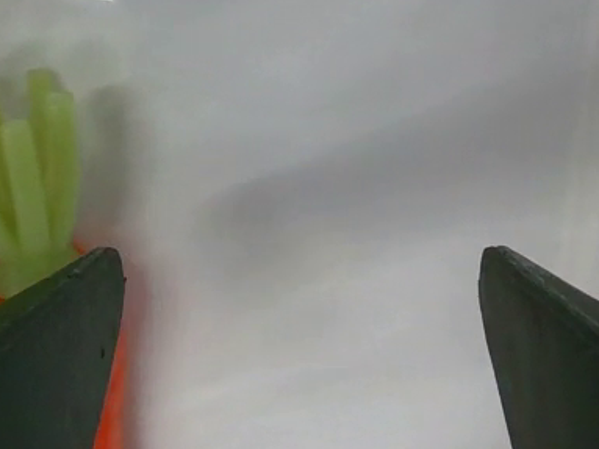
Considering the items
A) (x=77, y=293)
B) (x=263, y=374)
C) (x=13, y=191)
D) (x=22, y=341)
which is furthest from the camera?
(x=263, y=374)

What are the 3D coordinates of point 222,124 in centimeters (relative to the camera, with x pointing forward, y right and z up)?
(18.6, -2.1, 2.8)

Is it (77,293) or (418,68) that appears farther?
(418,68)

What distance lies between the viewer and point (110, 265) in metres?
0.139

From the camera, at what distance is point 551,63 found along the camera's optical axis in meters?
0.182

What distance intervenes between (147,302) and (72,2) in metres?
0.094

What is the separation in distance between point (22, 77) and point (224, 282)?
0.274ft

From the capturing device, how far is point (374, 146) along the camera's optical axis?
7.55 inches

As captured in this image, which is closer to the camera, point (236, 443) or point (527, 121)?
point (527, 121)

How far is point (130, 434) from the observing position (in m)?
0.244

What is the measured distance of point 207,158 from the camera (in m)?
0.191

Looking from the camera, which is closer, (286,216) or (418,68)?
(418,68)

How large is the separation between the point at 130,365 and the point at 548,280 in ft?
0.499

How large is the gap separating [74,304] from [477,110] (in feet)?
0.400

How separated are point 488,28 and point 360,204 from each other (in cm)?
6.1

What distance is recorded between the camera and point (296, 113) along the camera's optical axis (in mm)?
185

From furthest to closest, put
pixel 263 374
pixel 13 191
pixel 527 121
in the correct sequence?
pixel 263 374 > pixel 527 121 > pixel 13 191

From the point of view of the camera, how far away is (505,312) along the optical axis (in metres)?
0.131

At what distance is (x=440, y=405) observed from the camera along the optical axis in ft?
0.799

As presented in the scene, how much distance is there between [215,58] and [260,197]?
0.044 meters

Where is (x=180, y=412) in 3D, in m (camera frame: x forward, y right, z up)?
(0.240, -0.041, -0.065)

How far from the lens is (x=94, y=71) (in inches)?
6.92

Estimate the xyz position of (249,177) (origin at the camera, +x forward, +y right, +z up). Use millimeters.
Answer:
(195, -14, 14)
